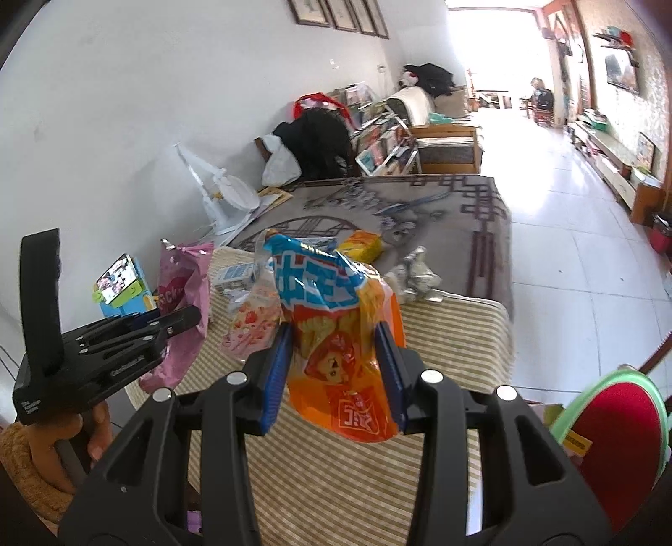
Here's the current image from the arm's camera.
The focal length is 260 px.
depth reading for the spot at (155,381): 6.9 inches.
the spot at (128,252) distance from viewpoint: 24.0 inches.
direct distance the spot at (125,325)–the spot at (339,173): 39.1 inches.
farther item, the spot at (308,381) vs the spot at (318,175): The spot at (318,175).
depth at the spot at (527,163): 80.8 inches.
the spot at (318,175) / the spot at (308,381) distance: 38.4 inches.
closest between the spot at (339,173) and the spot at (125,325): The spot at (125,325).
